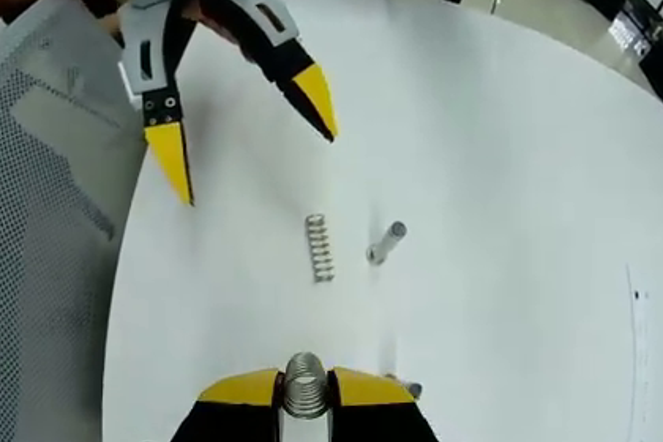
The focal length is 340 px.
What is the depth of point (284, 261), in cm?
26.0
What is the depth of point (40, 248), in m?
0.227
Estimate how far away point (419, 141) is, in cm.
30.8
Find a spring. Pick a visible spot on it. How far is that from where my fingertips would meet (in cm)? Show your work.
Where the fingertips would meet: at (303, 380), depth ≈ 12.5 cm
Spring: at (318, 235), depth ≈ 26.5 cm
Ahead = object depth - fingertip depth = 26.5 - 12.5 = 14.0 cm
Right of the fingertips ≈ 1.6 cm
Down from the fingertips ≈ -5.5 cm
Total distance = sqrt(ahead^2 + right^2 + down^2) = sqrt(14.0^2 + 1.6^2 + (-5.5)^2) = 15.1 cm
